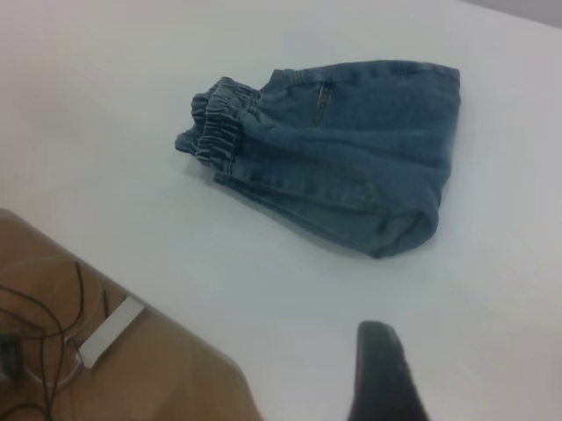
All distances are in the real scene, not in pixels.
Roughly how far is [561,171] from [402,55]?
236 mm

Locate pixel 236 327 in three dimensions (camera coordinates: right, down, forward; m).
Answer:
(-0.034, 0.097, 0.461)

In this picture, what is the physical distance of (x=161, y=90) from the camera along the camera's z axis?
2.172 feet

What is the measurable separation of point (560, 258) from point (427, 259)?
0.368 feet

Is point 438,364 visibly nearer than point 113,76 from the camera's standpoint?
Yes

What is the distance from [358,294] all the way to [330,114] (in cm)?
19.4

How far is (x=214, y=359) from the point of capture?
0.449 metres

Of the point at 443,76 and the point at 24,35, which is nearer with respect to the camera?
the point at 443,76

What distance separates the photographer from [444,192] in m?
0.519

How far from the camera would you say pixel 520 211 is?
49.8 cm

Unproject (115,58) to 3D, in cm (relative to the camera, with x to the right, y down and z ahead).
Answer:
(-21.2, -20.8, 71.0)

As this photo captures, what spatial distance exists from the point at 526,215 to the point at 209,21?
485 mm

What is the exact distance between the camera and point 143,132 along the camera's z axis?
0.621 m

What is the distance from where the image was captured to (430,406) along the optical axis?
88 mm

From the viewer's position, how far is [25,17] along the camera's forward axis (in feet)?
2.599

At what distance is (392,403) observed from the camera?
0.297ft
